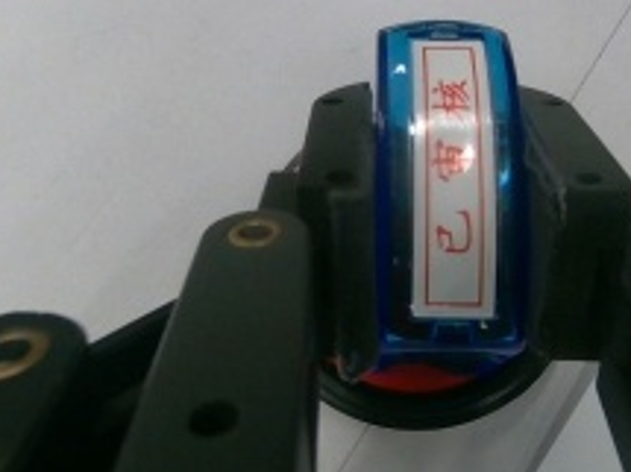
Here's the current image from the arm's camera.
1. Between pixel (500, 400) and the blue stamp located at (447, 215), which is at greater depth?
pixel (500, 400)
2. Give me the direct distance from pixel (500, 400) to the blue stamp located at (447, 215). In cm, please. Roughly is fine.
5
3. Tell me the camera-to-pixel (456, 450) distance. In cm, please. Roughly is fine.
13
